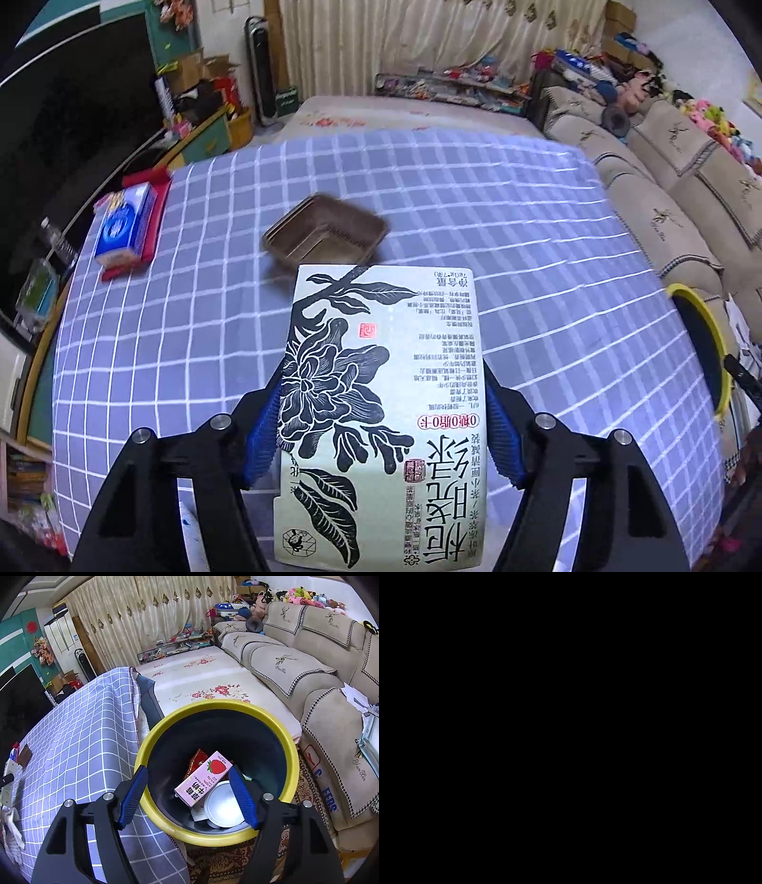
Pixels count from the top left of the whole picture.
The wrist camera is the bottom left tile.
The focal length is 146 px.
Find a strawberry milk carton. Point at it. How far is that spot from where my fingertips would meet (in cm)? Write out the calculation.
Where the fingertips would meet: at (189, 771), depth ≈ 12.9 cm
Strawberry milk carton: at (204, 777), depth ≈ 26.9 cm
Ahead = object depth - fingertip depth = 26.9 - 12.9 = 14.0 cm
Right of the fingertips ≈ 2.9 cm
Down from the fingertips ≈ 5.2 cm
Distance = sqrt(ahead^2 + right^2 + down^2) = sqrt(14.0^2 + 2.9^2 + 5.2^2) = 15.2 cm
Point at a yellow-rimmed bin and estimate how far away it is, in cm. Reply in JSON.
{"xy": [294, 766], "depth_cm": 14.5}
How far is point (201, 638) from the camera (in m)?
2.003
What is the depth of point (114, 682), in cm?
32.3
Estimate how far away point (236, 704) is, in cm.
24.1
